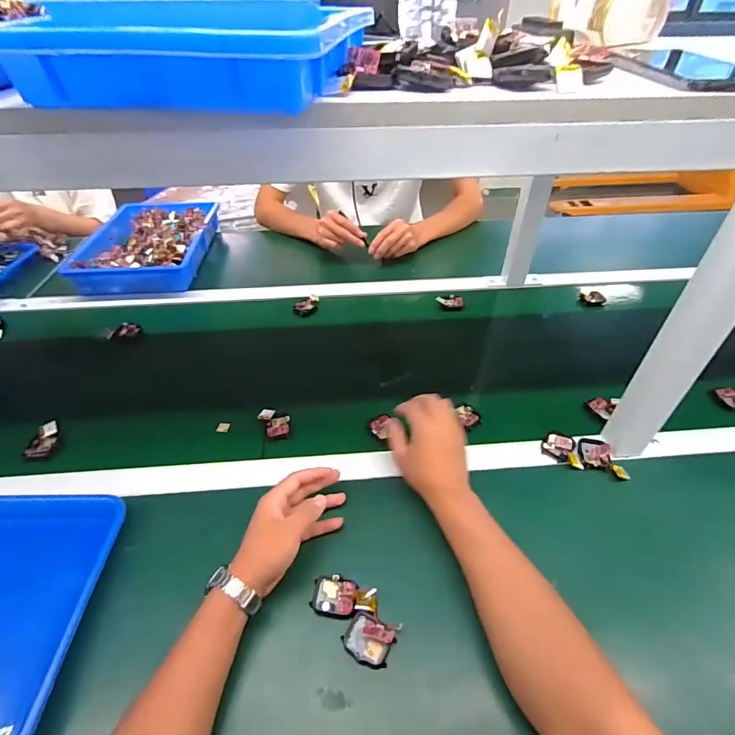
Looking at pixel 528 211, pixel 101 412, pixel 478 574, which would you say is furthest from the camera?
pixel 528 211

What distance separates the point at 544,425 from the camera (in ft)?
2.125

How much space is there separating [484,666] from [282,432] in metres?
0.355

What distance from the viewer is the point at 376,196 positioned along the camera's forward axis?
1.110m

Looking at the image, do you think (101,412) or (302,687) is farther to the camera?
(101,412)

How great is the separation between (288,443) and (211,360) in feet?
0.814

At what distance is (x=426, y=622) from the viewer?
41.9 centimetres

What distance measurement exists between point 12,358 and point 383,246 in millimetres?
1315

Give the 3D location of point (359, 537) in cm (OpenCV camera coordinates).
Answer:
(-0.9, 19.2, 47.9)

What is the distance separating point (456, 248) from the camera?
3.334 feet

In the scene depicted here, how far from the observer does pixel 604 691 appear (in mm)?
319

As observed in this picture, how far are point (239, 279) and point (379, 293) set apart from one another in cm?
44.2

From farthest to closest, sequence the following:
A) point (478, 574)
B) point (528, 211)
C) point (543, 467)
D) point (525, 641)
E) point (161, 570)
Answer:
point (528, 211)
point (543, 467)
point (161, 570)
point (478, 574)
point (525, 641)

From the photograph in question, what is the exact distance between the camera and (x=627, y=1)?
455 mm

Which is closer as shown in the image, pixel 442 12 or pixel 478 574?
pixel 478 574

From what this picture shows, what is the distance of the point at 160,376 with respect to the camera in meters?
0.686

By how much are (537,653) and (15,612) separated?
535mm

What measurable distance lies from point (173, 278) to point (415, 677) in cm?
77.1

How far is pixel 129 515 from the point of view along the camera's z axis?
48.9 cm

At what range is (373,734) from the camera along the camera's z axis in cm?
37.1

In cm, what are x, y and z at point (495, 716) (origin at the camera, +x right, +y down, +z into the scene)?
(11.1, 30.1, 36.7)

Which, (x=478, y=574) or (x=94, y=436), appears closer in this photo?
(x=478, y=574)

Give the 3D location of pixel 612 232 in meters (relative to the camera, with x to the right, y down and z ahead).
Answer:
(0.617, -0.340, 1.068)
